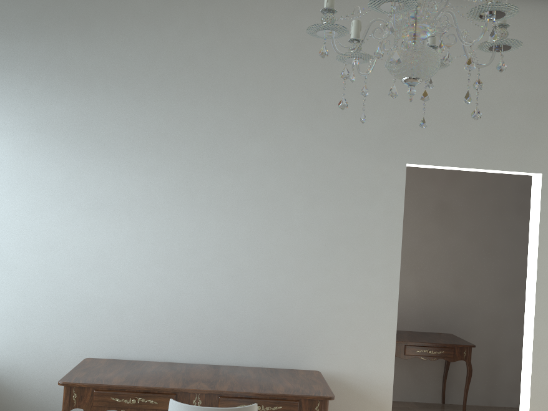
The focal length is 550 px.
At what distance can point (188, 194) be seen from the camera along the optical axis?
350cm

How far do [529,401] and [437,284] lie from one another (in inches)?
68.1

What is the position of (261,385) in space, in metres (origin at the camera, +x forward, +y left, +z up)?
(3.00, 0.07, -0.98)

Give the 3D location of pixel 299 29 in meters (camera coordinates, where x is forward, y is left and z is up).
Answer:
(3.60, -0.17, 1.14)

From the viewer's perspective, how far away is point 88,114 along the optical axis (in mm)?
3482

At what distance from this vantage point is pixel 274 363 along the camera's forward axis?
11.5ft

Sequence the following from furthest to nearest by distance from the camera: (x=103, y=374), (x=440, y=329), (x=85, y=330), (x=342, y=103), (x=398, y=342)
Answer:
(x=440, y=329) > (x=398, y=342) > (x=85, y=330) > (x=103, y=374) > (x=342, y=103)

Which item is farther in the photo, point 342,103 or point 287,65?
point 287,65

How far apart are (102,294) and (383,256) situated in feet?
5.90

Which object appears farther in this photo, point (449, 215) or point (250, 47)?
point (449, 215)

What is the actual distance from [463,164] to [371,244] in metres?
0.80

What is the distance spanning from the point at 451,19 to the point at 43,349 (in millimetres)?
3360

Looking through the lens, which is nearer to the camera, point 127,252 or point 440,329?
point 127,252

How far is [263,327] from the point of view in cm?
350

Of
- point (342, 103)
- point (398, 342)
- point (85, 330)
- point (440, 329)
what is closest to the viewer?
point (342, 103)

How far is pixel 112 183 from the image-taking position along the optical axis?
3.47 meters

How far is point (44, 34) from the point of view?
3.48 meters

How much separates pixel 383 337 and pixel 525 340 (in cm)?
99

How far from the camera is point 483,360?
524 centimetres

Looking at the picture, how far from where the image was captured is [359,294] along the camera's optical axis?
355 centimetres

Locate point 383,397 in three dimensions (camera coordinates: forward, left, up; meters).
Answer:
(3.54, -0.70, -1.23)

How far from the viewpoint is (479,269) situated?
5.28 metres

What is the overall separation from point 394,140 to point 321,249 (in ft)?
2.79
